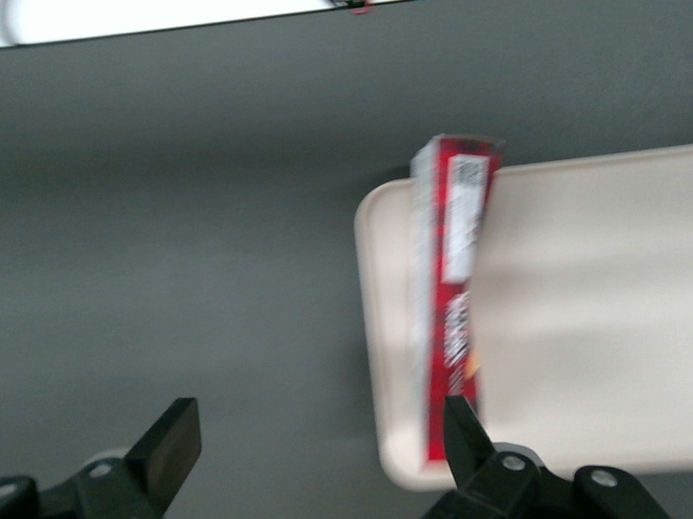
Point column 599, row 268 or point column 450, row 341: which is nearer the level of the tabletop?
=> point column 599, row 268
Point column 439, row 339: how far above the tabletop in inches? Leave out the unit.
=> 2.5
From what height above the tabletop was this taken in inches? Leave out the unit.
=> 14.5
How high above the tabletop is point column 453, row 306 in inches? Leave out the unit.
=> 2.7
